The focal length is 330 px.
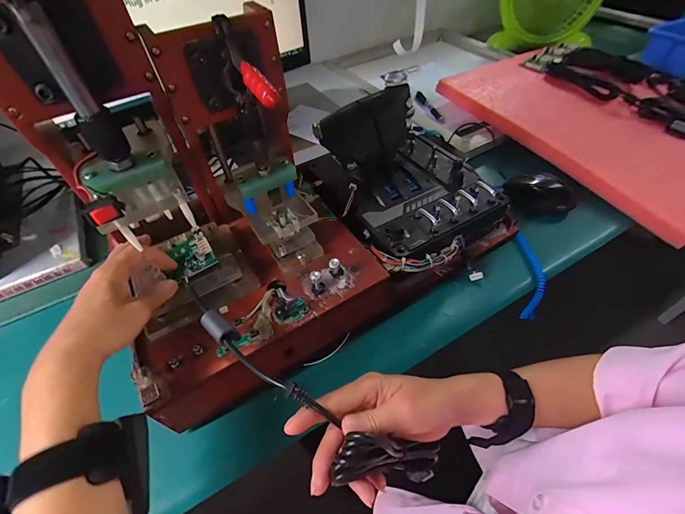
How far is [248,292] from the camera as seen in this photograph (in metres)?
0.340

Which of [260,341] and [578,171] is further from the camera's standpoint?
[578,171]

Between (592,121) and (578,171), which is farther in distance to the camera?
(592,121)

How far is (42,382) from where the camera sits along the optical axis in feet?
0.681

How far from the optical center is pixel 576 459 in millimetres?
251

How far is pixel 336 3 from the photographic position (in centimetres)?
81.7

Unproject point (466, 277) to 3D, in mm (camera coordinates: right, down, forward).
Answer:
(161, 26, 433)

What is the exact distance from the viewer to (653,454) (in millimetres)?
210

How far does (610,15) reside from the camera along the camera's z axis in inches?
45.43

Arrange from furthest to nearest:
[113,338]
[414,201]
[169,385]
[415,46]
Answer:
[415,46], [414,201], [169,385], [113,338]

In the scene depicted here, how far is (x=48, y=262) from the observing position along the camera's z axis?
0.459 meters

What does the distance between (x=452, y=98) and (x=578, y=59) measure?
308 millimetres

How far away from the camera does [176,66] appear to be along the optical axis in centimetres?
27.2

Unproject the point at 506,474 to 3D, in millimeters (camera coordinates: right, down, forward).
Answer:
(150, 200, 306)

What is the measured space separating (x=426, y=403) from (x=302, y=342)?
0.157m

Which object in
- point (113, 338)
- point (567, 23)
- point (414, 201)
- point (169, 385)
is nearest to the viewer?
point (113, 338)

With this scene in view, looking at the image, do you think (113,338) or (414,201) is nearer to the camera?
(113,338)

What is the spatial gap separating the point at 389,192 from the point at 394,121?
11.5cm

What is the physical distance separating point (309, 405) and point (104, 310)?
16.5 centimetres

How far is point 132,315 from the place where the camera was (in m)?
0.255

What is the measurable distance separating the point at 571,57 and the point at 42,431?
1012 mm

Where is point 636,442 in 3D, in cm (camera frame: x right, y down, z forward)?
(19.7, 12.4, 22.3)

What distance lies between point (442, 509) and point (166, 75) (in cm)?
55.3
